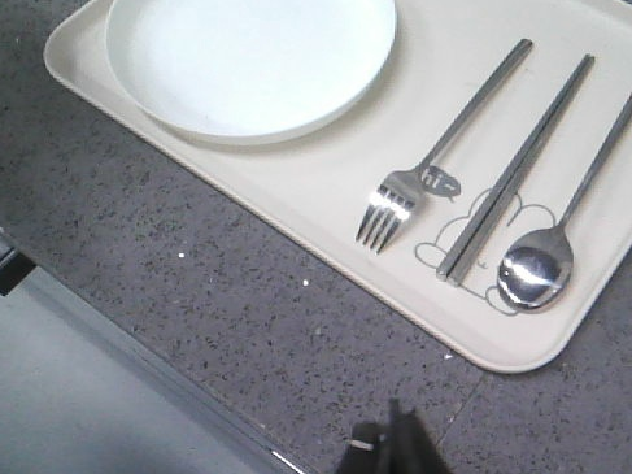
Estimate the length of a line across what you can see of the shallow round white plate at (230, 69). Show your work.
True span ≈ 16.7 cm
Opposite edges: (113, 70), (379, 70)
Apparent span = 379 - 113 = 266 px
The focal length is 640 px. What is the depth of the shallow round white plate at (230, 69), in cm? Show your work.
Depth = focal length × true span / apparent span = 640 × 16.7 / 266 = 40.2 cm
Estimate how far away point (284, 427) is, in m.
0.32
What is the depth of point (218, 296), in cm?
35.1
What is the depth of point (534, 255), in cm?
35.5
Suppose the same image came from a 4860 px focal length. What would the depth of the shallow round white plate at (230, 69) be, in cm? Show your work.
Depth = focal length × true span / apparent span = 4860 × 16.7 / 266 = 305.1 cm
